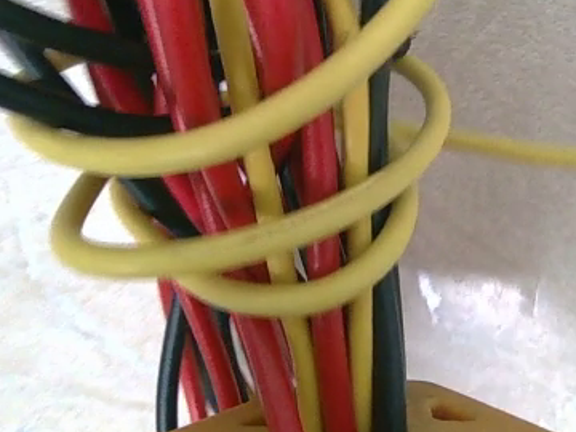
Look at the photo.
Seen from the camera, of the surface at (253, 346) and the surface at (472, 255) the further one is the surface at (472, 255).
Seen from the camera, of the surface at (2, 234) and the surface at (536, 431) the further one is the surface at (2, 234).
Seen from the camera, of the surface at (466, 104) and the surface at (47, 293) the further one is the surface at (47, 293).
